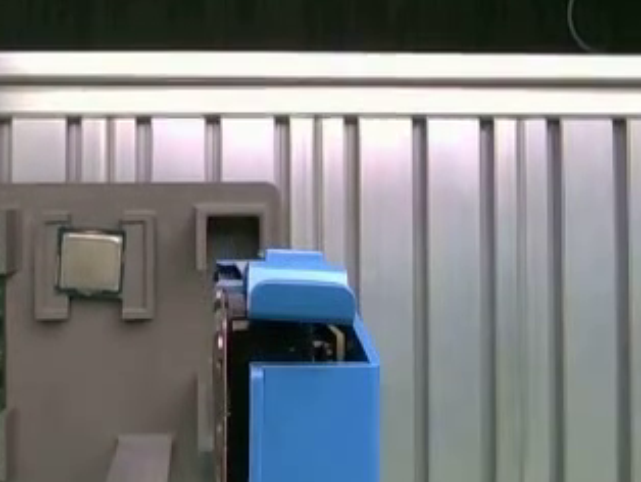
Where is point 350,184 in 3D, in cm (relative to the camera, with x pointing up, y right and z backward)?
(3.2, 1.6, -46.7)

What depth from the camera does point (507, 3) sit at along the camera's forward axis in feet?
4.212

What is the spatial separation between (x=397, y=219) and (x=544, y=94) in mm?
113

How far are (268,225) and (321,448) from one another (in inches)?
11.86

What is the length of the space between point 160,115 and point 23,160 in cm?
8.1

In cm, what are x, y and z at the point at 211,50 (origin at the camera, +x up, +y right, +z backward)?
(29.2, -16.7, -121.4)

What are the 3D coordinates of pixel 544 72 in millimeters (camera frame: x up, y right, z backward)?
(98, 129, -479)

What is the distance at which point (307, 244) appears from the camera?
46.5 centimetres

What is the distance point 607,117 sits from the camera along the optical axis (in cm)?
48.7

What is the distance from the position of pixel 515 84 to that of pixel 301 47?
0.795m

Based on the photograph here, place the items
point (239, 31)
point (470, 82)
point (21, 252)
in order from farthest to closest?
point (239, 31)
point (470, 82)
point (21, 252)

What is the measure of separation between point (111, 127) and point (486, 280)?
23.2 centimetres

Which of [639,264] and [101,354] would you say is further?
[639,264]

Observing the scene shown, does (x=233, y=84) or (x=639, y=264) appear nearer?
(x=233, y=84)

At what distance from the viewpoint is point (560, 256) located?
19.10 inches

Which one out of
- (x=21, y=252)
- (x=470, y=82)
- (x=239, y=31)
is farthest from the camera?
(x=239, y=31)

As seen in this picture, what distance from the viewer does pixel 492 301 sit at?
0.480 meters

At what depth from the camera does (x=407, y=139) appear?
18.54 inches

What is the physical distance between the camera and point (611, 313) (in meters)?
0.490

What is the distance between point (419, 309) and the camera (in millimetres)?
475

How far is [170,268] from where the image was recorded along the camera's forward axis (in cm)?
44.5

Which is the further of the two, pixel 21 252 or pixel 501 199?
pixel 501 199

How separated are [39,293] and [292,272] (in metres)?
0.331
